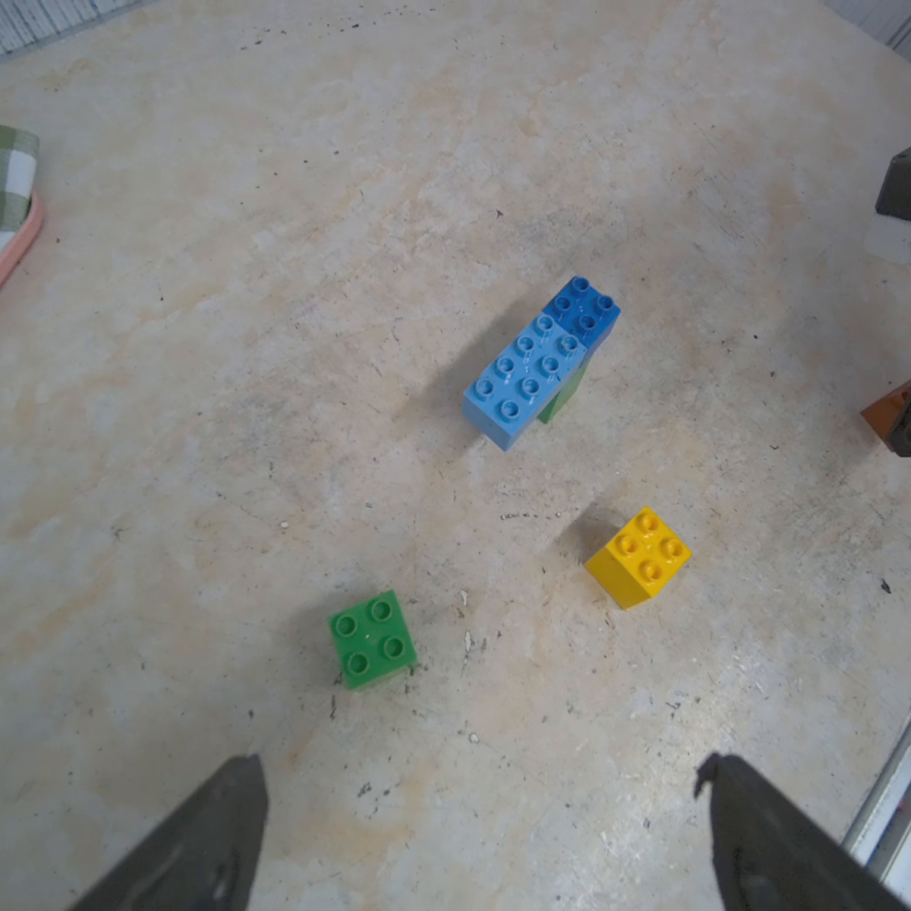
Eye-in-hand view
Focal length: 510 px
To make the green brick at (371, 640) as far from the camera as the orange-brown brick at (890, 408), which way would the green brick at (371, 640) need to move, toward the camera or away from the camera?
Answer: away from the camera
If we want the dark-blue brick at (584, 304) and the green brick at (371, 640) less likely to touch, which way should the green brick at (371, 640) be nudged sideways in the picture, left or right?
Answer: left
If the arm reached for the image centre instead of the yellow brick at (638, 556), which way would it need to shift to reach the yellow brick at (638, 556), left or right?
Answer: right
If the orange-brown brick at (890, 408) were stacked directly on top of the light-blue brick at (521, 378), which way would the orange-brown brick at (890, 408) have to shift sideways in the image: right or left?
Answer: left
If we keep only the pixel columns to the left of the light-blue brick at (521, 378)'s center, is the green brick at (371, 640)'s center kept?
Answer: yes
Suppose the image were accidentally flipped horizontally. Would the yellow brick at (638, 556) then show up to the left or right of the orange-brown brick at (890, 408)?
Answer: right
